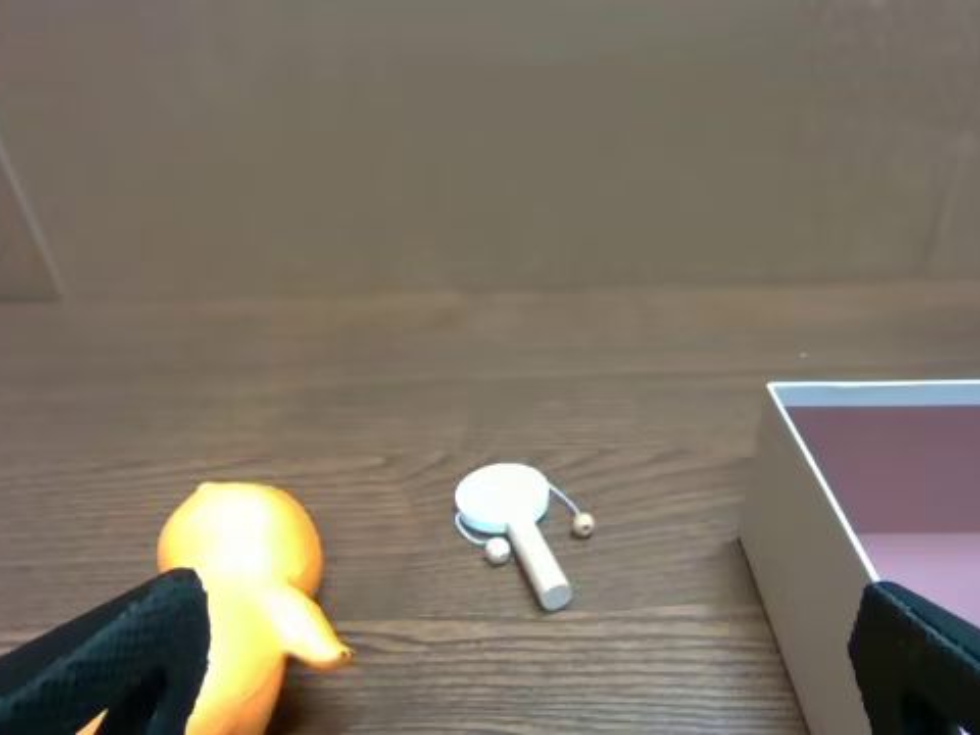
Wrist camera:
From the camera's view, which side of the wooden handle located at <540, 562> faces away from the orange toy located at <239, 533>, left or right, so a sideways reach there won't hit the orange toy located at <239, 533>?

right

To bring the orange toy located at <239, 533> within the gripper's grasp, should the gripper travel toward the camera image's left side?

yes

